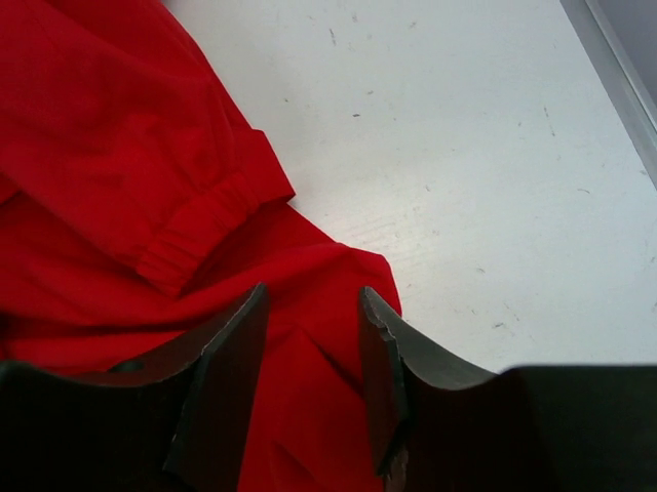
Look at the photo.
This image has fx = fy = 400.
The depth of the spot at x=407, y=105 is 290 mm.
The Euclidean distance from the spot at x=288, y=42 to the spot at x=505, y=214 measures 201 mm.
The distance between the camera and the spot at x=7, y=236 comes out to 211 mm.
